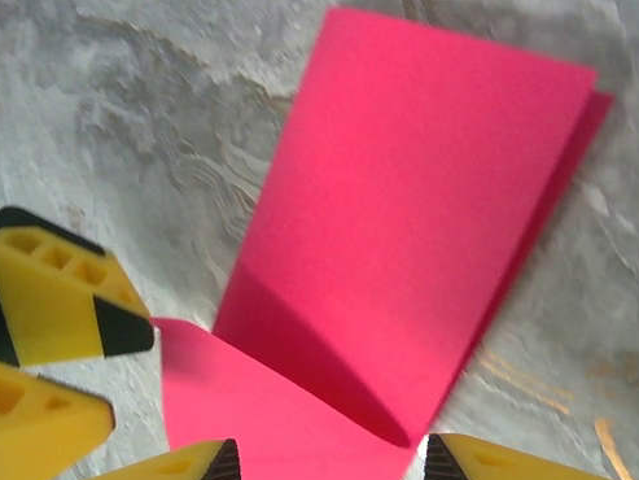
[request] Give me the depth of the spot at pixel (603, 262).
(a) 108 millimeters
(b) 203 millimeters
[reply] (a)
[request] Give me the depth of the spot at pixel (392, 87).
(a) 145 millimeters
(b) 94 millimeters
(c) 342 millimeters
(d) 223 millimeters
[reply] (a)
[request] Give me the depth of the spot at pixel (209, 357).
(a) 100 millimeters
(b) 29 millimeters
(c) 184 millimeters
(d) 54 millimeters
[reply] (c)
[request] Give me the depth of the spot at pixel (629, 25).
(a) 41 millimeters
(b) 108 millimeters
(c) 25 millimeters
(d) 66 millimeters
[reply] (b)
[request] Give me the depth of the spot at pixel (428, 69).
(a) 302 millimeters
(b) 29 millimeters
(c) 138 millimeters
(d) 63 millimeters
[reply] (c)
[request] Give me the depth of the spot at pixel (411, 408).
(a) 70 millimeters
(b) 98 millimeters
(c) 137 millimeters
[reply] (c)
